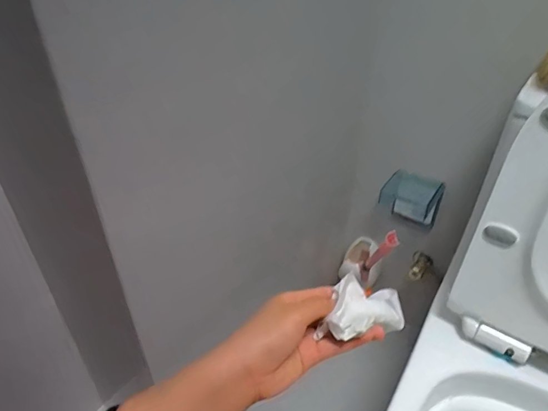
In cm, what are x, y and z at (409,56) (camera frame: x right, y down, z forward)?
(18.1, -19.8, 52.2)

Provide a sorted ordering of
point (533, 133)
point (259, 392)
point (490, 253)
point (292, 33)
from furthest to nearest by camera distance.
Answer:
point (490, 253) > point (533, 133) > point (292, 33) > point (259, 392)

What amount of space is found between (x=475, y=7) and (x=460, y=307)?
41.8cm

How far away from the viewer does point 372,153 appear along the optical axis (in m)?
0.65

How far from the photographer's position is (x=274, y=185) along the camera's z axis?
0.58 metres

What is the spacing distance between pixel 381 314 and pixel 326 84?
26.5cm

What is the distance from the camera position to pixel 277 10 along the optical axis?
0.947 feet

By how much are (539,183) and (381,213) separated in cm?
44.5

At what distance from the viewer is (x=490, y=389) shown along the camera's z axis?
0.55 meters

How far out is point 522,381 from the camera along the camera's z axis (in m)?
0.54

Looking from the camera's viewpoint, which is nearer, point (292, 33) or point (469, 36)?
point (292, 33)

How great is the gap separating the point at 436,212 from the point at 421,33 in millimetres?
456

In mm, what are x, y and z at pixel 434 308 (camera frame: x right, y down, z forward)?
(260, 166, 631)

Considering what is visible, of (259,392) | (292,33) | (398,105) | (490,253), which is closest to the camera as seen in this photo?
(259,392)

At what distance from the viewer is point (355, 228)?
940mm

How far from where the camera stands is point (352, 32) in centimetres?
41.4

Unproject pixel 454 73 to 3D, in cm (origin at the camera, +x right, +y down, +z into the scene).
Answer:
(27.6, -20.2, 59.8)

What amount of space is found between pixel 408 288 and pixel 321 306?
2.055ft

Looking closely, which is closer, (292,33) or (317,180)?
(292,33)

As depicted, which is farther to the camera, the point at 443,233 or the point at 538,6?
the point at 443,233

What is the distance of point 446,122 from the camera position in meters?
0.68

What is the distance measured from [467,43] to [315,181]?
0.967 feet

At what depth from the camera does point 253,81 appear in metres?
0.36
